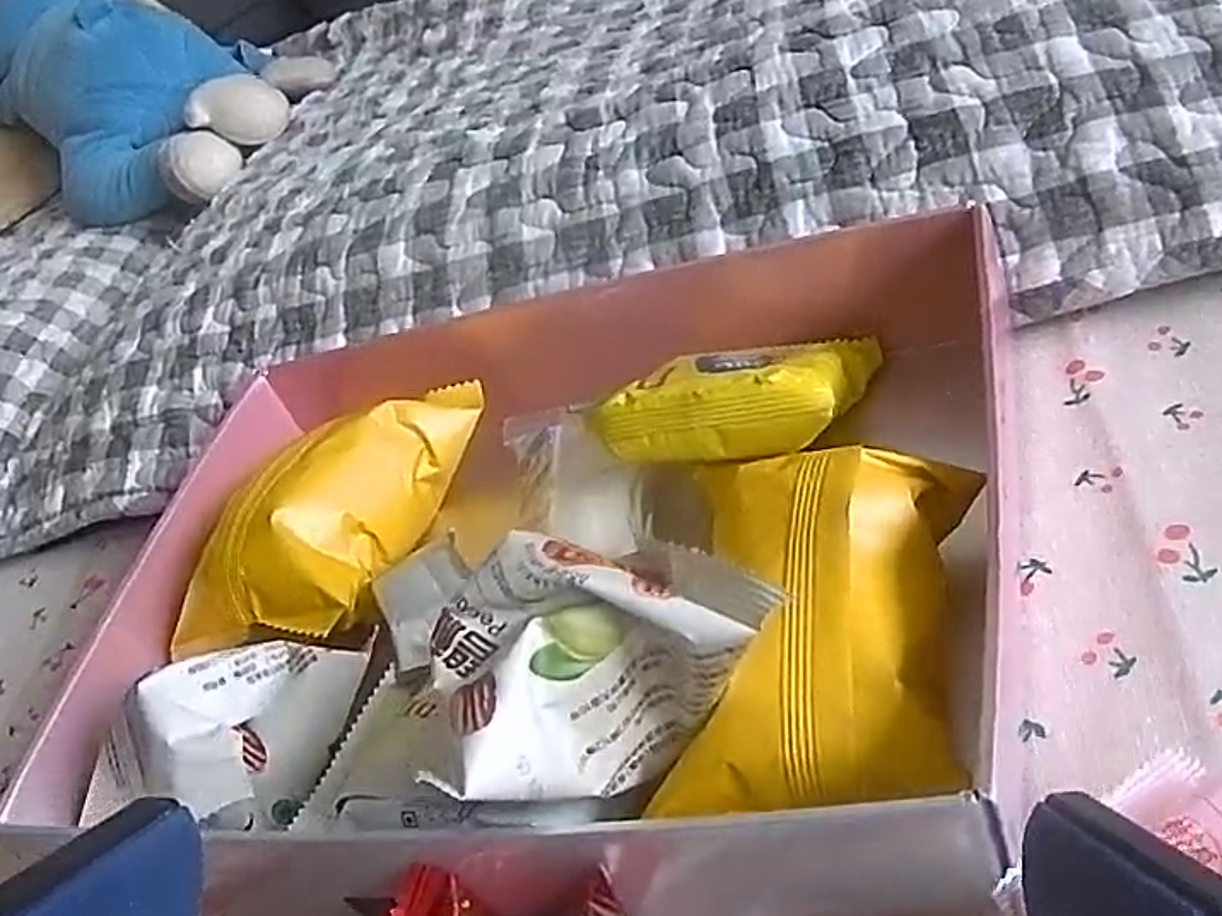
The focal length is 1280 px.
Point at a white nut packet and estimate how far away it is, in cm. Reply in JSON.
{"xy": [217, 733], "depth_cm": 28.4}
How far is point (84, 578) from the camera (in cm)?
48.6
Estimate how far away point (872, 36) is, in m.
0.398
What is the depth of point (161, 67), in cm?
73.3
